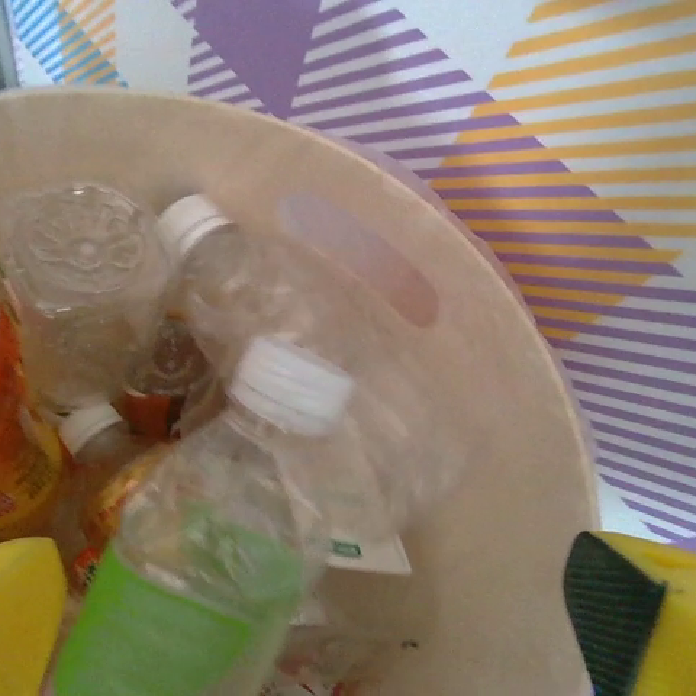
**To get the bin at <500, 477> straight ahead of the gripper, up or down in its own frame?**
Down

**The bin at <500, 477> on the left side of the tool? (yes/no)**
No

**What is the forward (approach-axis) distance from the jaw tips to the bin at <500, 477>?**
9.8 centimeters

